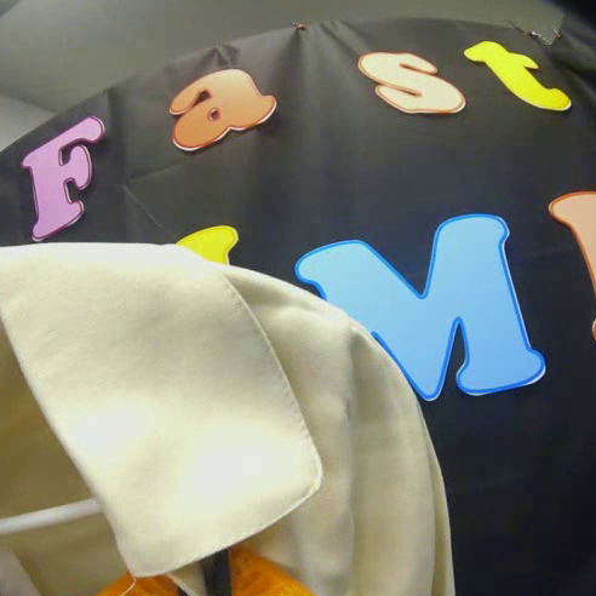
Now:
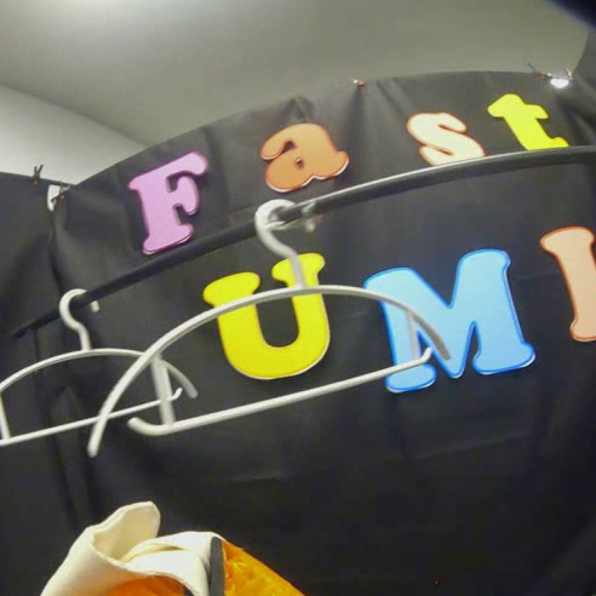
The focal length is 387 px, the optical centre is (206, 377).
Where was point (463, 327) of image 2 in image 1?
[442, 326]
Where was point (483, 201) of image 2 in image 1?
[467, 153]
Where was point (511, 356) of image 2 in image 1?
[512, 369]
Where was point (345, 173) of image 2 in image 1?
[272, 121]
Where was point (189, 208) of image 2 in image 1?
[81, 182]
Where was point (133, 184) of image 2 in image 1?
[26, 161]
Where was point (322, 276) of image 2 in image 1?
[235, 256]
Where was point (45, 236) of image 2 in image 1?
out of view
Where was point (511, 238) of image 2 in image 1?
[509, 201]
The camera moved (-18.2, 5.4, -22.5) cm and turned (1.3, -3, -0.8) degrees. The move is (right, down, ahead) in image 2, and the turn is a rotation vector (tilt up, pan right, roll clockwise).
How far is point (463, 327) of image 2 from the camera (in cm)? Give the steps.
In image 1: (442, 326)
Lens distortion: too large to triangulate
Estimated depth ≈ 69.9 cm
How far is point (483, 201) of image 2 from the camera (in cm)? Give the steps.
In image 1: (467, 153)
Lens distortion: too large to triangulate
Estimated depth ≈ 63.3 cm
